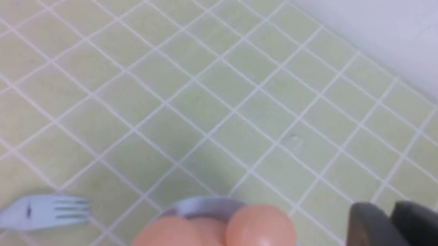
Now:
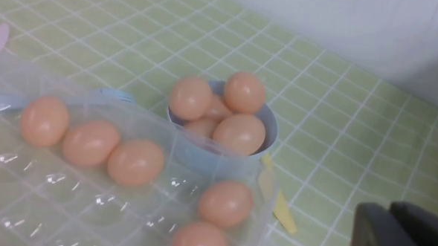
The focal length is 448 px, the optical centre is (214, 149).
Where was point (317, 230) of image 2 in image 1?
out of view
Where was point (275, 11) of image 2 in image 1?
[326, 10]
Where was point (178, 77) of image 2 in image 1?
[165, 152]
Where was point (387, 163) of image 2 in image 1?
out of view
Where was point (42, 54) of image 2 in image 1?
out of view
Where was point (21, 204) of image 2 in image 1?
out of view
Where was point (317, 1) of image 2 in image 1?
[394, 7]
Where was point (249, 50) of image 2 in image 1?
[281, 87]
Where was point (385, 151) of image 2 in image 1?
out of view
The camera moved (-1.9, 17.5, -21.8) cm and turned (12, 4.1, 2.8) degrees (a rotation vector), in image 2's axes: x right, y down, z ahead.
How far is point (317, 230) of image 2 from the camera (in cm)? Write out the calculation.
Match in image 1: out of view, so can't triangulate
Depth by eye ~ 45.1 cm
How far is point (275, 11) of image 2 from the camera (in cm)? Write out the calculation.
Match in image 1: (326, 10)
Lens distortion: small
Without the rotation = (326, 10) rotated by (-12, -4.1, -2.8) degrees = (284, 105)
Parallax in y = 105 - 11 = 94 px
Pixels from centre = 105 - 149 = -44 px
Depth = (focal length * move down - pixels from centre * move ahead) / parallax = (448 * 17.5 - (-44) * (-21.8)) / 94 = (7840 - 959.2) / 94 = 6880.8 / 94 = 73.2 cm
